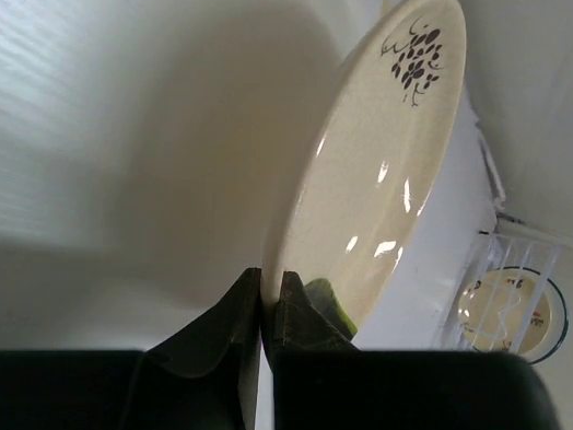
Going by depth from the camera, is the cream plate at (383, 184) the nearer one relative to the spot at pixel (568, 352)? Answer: yep
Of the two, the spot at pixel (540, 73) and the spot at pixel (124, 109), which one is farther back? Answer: the spot at pixel (540, 73)
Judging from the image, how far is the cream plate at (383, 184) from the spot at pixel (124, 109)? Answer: 13.7 cm
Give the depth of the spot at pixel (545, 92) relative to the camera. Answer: 38.5 cm
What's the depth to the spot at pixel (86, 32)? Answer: 11.1 cm
